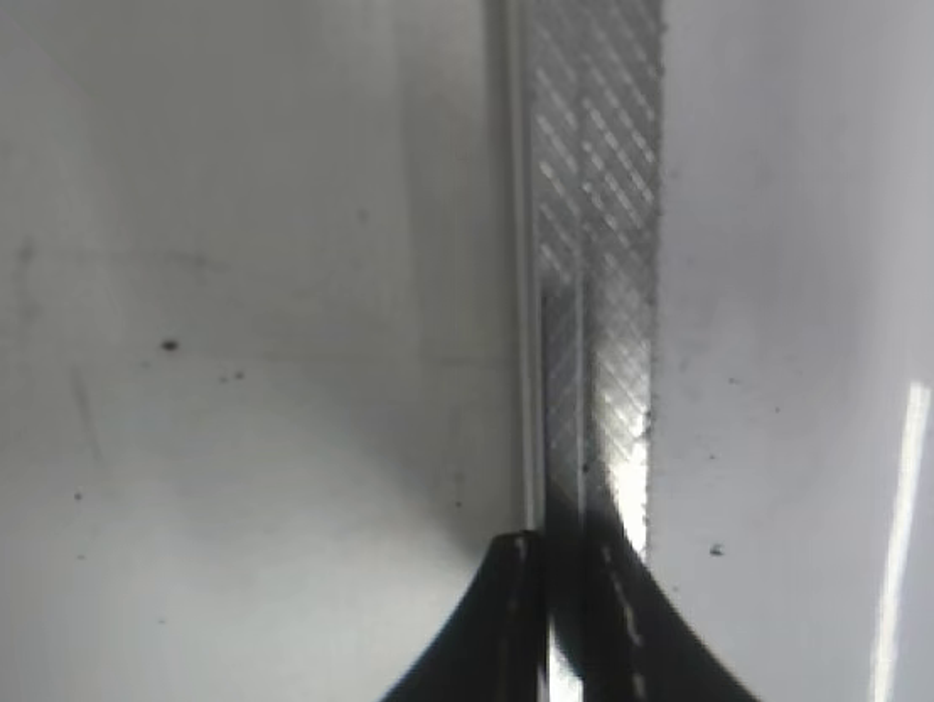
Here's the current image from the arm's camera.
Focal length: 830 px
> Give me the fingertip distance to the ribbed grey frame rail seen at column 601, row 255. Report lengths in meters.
Looks like 0.054 m.
